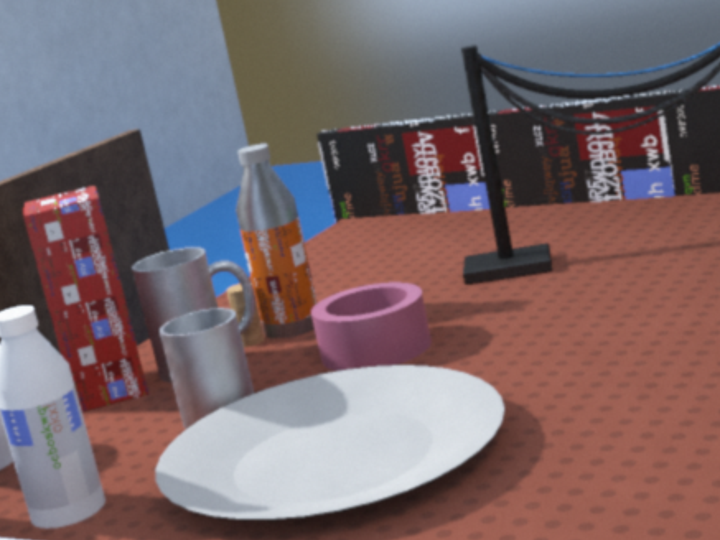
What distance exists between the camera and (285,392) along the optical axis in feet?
3.531

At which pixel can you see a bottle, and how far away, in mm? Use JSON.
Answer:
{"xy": [274, 247], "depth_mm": 1254}

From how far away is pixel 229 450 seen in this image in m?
1.007

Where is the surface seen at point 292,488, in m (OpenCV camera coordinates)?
(-0.048, 0.156, 0.927)

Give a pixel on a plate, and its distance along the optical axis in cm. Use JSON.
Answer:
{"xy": [330, 442], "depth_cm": 99.5}

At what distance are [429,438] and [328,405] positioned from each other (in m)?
0.120

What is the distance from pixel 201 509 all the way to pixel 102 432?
0.271 meters

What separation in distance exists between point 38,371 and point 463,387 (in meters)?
0.324

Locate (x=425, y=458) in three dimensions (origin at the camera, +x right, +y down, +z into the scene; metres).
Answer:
(0.047, 0.135, 0.930)

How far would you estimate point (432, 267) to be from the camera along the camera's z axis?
141.7cm

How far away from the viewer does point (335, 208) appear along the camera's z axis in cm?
172.4

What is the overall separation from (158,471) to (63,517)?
0.078 m

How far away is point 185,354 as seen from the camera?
1.058 meters

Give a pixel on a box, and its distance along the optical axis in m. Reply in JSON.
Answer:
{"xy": [86, 297], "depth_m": 1.161}

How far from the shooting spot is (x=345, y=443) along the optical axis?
3.236 ft

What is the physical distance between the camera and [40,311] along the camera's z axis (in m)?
1.670

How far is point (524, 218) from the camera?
1541mm
